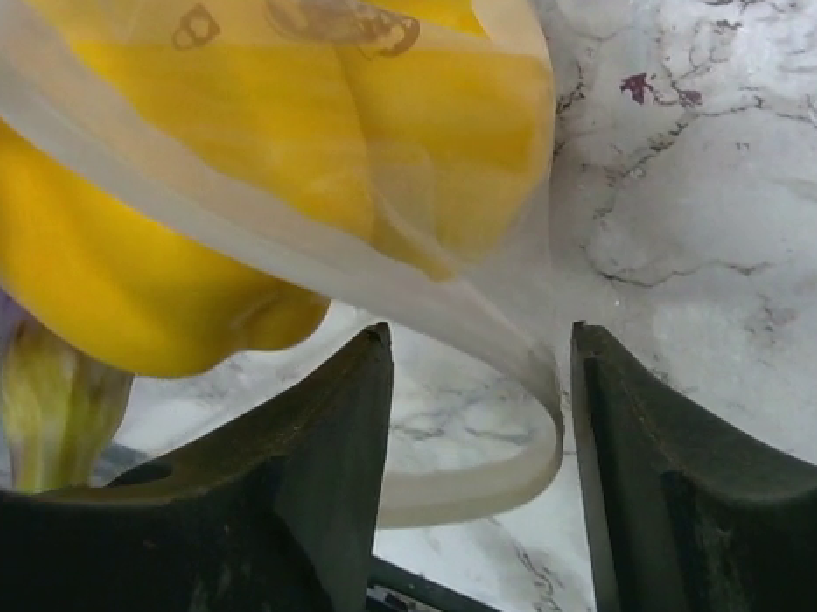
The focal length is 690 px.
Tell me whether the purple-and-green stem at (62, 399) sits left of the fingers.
Yes.

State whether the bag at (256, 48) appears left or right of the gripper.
Pretty sure it's left.

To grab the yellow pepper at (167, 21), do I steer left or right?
That's left.

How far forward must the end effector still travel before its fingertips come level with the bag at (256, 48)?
10 mm more.

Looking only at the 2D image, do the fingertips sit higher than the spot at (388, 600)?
Yes.

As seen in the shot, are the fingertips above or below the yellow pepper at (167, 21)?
In the shot, the fingertips are below the yellow pepper at (167, 21).

